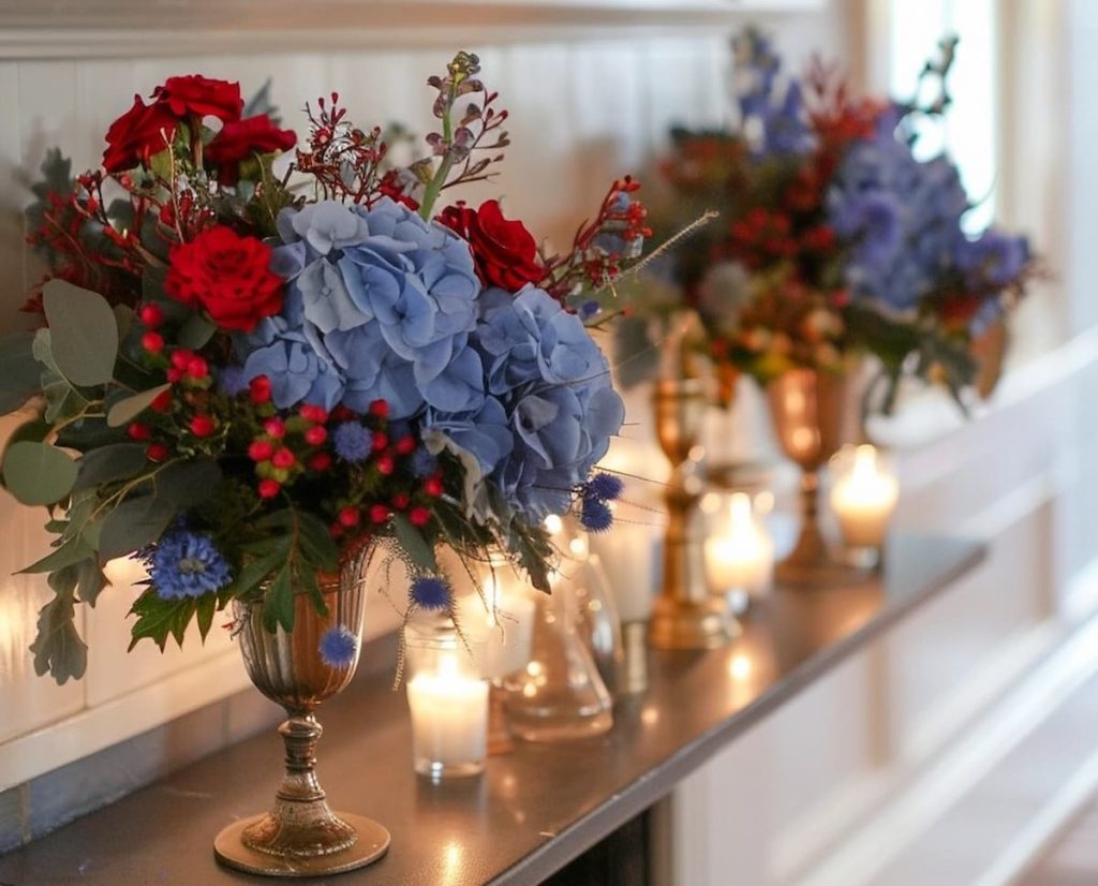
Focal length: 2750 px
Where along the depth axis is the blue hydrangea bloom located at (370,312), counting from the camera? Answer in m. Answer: About 1.4 metres.
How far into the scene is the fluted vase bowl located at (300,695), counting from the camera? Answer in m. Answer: About 1.6 metres.
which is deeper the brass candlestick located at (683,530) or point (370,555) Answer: The brass candlestick located at (683,530).
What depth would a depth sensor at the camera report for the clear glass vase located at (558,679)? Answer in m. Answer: About 1.8 metres.
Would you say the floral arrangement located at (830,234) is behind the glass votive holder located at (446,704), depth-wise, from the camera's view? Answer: Yes.
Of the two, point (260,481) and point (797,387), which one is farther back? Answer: Point (797,387).
